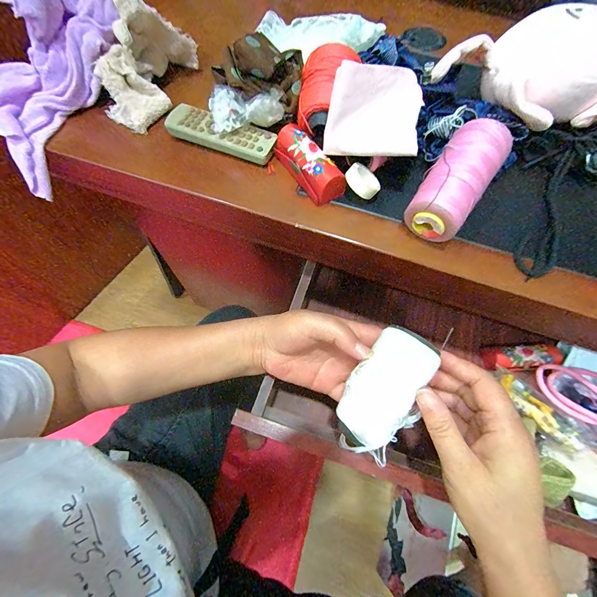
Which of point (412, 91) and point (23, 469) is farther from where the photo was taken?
point (412, 91)

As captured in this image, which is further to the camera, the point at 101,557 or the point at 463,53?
the point at 463,53

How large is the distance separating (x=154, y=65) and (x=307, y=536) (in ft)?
3.57

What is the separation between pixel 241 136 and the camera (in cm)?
31.2

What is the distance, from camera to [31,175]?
1.089 feet

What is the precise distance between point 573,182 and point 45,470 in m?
0.55

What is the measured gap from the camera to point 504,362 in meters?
0.39

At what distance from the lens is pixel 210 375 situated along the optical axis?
1.024 feet

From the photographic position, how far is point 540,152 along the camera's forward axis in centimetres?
32.1

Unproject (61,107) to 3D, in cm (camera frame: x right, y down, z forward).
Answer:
(-27.0, -21.9, 33.5)

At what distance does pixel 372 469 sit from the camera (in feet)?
0.90

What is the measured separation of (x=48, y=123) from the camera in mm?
331

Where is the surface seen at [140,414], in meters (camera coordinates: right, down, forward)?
(-0.264, 0.194, 0.492)

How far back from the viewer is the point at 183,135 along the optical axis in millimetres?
321

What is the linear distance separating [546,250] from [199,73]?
46.4cm

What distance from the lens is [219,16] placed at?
57.4 centimetres

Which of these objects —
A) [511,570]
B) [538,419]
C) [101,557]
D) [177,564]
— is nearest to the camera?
[511,570]

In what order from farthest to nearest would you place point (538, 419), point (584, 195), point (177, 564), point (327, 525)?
point (327, 525) → point (538, 419) → point (584, 195) → point (177, 564)

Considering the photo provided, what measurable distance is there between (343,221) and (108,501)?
32.6 centimetres

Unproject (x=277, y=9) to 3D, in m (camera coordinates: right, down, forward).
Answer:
(-0.038, -0.516, 0.523)

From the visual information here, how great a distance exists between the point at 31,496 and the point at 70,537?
0.133 feet

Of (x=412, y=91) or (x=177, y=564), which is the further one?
(x=412, y=91)
